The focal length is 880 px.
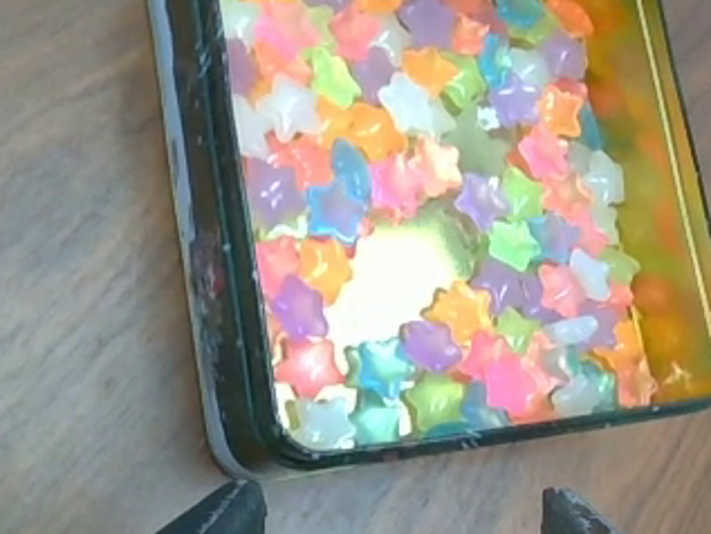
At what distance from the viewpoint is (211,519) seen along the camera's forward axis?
0.399ft

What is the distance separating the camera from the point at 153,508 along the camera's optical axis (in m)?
0.246

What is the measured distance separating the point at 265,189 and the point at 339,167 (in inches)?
1.06

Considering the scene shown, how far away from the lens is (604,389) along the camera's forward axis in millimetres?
306

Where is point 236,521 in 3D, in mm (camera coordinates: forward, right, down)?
(126, -17, 37)

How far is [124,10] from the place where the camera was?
0.290 meters

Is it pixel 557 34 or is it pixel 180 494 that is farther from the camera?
pixel 557 34

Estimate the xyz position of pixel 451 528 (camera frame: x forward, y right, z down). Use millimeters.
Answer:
(280, 32, 86)

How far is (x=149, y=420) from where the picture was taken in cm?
25.3

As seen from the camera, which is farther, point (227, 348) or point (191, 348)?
point (191, 348)

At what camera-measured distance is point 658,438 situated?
326 mm

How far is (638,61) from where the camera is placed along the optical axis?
0.325 metres

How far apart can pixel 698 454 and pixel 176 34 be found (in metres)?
0.244

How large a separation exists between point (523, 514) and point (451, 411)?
0.160ft

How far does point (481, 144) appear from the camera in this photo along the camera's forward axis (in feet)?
1.038

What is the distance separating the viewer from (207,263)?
24.4 centimetres

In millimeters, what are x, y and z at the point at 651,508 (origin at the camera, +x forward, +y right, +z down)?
(315, 112, 91)

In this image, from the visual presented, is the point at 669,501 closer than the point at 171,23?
No

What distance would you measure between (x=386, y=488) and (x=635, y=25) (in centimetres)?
19.2

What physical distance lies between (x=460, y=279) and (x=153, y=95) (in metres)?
0.114

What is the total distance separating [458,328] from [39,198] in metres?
0.133

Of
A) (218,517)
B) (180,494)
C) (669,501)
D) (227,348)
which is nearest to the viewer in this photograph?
(218,517)

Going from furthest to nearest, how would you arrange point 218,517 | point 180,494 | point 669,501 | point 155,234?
point 669,501 → point 155,234 → point 180,494 → point 218,517
